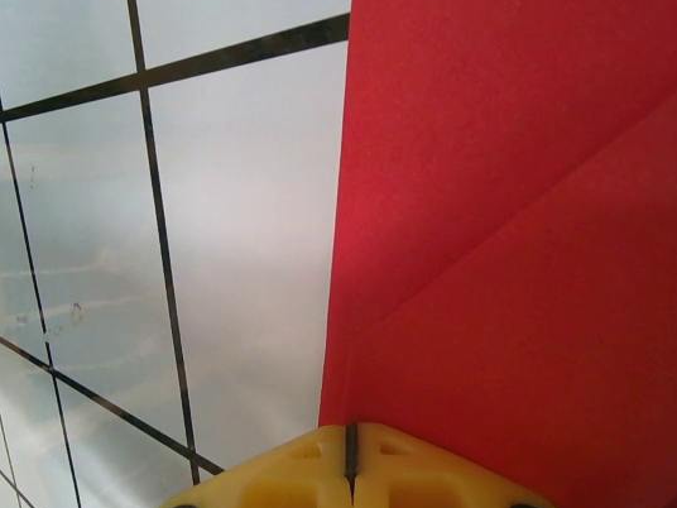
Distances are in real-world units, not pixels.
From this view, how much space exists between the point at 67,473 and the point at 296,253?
0.625ft

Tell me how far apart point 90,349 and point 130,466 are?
0.140 feet

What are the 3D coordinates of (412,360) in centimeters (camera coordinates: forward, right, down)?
(8.0, 1.2, 1.7)

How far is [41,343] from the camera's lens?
0.672 ft

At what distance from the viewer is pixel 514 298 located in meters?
0.067

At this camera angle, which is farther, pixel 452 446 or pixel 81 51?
pixel 81 51

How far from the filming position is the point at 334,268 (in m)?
0.089

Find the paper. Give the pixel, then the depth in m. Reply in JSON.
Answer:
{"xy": [545, 276], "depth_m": 0.064}

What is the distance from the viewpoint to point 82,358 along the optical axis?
0.582 ft

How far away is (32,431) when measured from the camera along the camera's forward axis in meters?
0.240

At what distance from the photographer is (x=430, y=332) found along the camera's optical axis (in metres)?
0.077

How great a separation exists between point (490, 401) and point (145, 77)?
102 mm

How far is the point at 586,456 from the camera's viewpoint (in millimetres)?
65

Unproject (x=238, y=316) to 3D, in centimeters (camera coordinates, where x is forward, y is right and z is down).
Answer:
(11.2, -2.3, 1.4)

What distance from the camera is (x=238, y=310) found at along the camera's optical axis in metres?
0.111

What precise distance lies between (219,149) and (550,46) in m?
0.068

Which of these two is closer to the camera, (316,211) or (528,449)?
(528,449)

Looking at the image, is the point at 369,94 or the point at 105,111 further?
the point at 105,111
